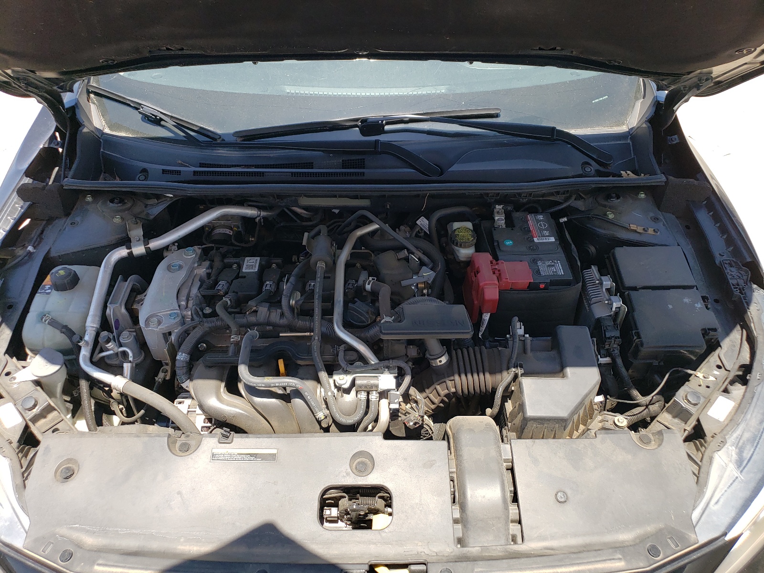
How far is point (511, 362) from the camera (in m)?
1.127
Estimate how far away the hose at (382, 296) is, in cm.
120.8
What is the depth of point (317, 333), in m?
1.045
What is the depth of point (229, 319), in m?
1.185
